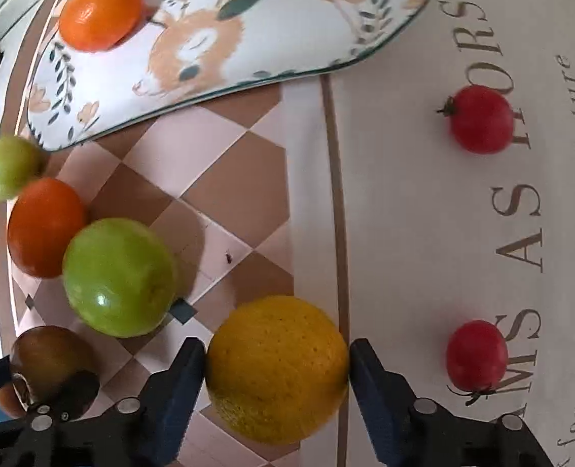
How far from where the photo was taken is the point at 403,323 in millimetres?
130

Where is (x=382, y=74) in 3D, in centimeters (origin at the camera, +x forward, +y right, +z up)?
(13.7, 4.7, 8.0)

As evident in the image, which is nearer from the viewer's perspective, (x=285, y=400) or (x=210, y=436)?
(x=285, y=400)

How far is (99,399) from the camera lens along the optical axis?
0.17 metres

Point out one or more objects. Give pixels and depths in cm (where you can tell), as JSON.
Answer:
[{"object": "orange fruit", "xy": [100, 11]}, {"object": "yellow-orange citrus", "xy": [276, 368], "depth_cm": 9.1}]

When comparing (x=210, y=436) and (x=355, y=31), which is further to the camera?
(x=210, y=436)

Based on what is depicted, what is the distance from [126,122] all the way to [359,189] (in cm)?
12.0

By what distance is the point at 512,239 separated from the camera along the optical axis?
4.70 inches

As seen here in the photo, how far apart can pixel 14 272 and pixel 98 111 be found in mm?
170

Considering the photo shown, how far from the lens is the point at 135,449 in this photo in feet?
0.18

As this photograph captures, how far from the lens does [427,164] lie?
13.1cm

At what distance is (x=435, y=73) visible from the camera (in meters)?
0.13

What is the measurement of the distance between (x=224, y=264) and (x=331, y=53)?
0.11 m

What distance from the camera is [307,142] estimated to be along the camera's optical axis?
0.473 feet

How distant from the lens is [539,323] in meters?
0.11

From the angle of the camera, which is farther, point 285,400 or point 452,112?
point 452,112

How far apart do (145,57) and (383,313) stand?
201 millimetres

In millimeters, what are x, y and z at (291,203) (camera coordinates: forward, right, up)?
(145, 2, 14)
